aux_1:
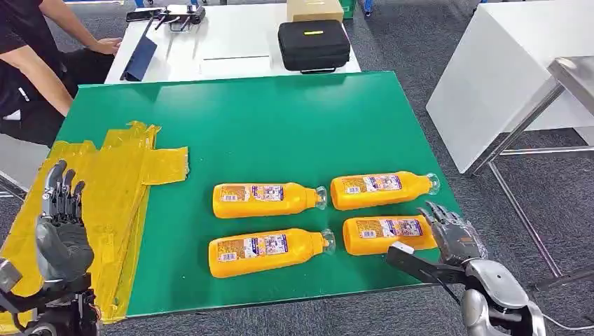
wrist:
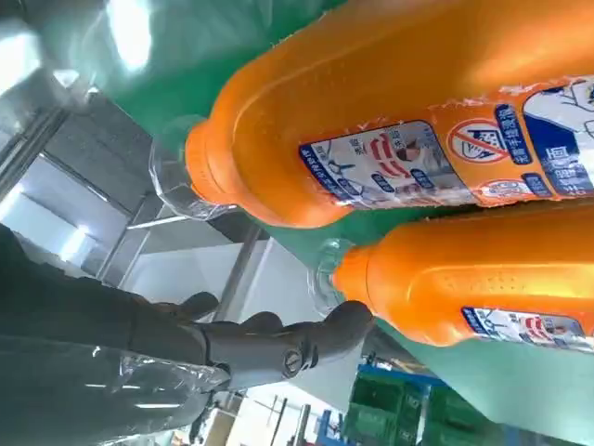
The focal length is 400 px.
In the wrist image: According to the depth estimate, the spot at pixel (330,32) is 0.132 metres from the camera.
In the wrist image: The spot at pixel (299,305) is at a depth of 1.396 metres.
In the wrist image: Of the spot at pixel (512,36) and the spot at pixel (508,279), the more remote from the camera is the spot at pixel (508,279).
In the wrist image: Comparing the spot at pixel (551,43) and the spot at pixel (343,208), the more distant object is the spot at pixel (343,208).
